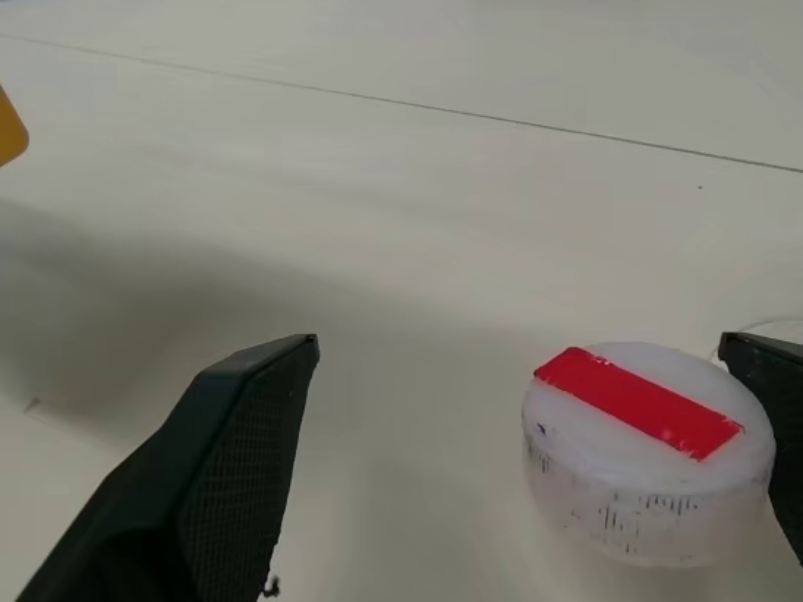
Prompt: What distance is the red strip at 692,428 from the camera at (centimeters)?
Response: 7.9 centimeters

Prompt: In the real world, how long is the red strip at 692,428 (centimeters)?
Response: 2.8 centimeters

